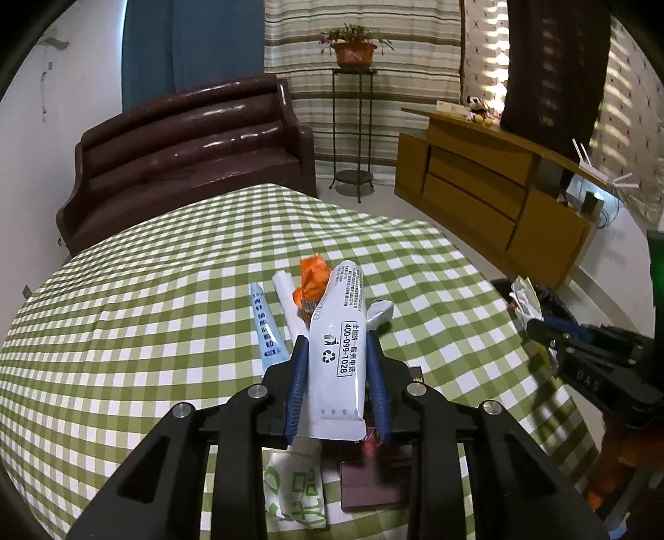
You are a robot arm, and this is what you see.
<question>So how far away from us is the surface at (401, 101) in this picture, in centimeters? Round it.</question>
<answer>approximately 149cm</answer>
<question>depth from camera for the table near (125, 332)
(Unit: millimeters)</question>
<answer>approximately 191mm</answer>
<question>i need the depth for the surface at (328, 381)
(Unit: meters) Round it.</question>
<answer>approximately 0.11m</answer>
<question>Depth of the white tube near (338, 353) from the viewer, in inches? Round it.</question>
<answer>approximately 4in</answer>
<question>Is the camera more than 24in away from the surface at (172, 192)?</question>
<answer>yes</answer>
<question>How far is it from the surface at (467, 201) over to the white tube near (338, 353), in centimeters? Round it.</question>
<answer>approximately 137cm</answer>
